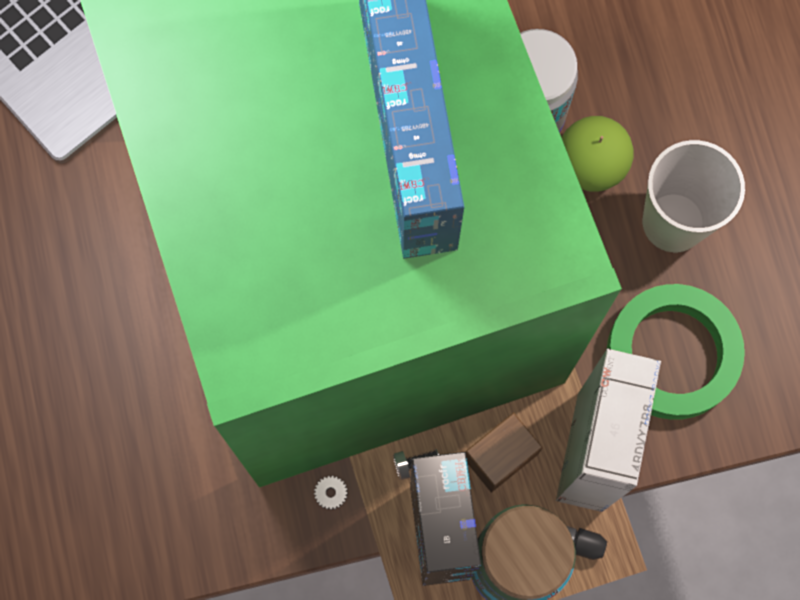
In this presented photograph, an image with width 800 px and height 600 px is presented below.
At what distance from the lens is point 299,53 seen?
957 mm

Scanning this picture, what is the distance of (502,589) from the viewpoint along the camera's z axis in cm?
104.4

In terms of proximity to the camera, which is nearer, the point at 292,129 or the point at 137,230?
the point at 292,129

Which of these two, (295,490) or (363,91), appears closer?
(363,91)

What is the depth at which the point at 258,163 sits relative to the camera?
0.938 metres

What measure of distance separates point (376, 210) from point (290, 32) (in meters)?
0.136

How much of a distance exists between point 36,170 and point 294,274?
0.436 m

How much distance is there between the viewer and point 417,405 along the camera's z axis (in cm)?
107.6

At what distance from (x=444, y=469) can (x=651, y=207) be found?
293 millimetres

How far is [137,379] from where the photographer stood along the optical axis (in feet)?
4.004

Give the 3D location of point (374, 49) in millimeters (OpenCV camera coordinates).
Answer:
(-15, -149, 867)

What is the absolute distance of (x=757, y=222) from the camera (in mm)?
1257

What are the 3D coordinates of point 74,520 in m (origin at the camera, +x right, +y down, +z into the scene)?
(-0.266, 0.180, 1.191)

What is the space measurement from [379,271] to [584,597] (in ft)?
3.671

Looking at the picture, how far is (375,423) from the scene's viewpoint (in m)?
1.090

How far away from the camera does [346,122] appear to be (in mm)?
946
